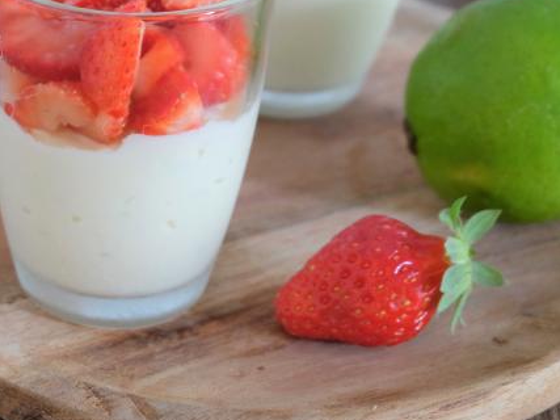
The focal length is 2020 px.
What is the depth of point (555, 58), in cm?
46.8
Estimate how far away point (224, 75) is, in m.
0.420
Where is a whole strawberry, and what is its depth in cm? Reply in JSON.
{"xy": [386, 280], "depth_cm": 42.7}
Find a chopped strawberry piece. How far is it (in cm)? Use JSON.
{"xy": [112, 70], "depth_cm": 40.6}
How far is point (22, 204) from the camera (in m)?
0.442
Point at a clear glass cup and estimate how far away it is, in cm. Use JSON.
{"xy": [72, 150], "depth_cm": 42.0}
